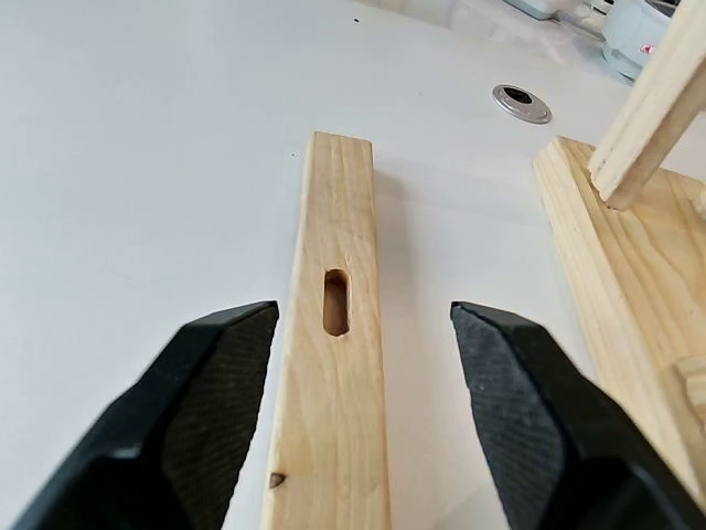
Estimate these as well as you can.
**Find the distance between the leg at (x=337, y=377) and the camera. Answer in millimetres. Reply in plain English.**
The leg at (x=337, y=377) lies at roughly 114mm from the camera.

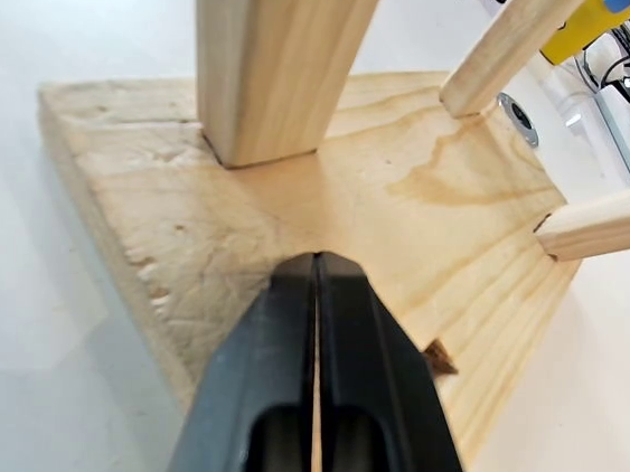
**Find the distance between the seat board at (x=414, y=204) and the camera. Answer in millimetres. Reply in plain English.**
The seat board at (x=414, y=204) lies at roughly 144mm from the camera.

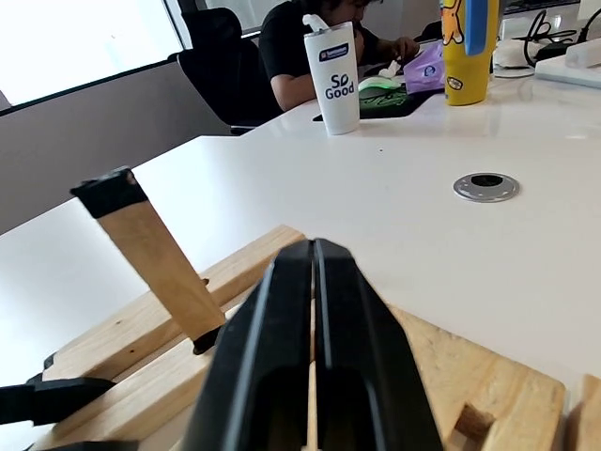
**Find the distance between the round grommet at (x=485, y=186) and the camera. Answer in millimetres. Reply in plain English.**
The round grommet at (x=485, y=186) lies at roughly 266mm from the camera.

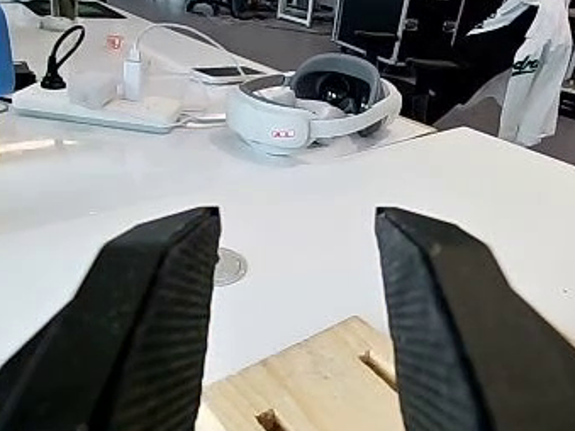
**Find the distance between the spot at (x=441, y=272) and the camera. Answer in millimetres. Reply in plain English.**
The spot at (x=441, y=272) lies at roughly 70mm from the camera.

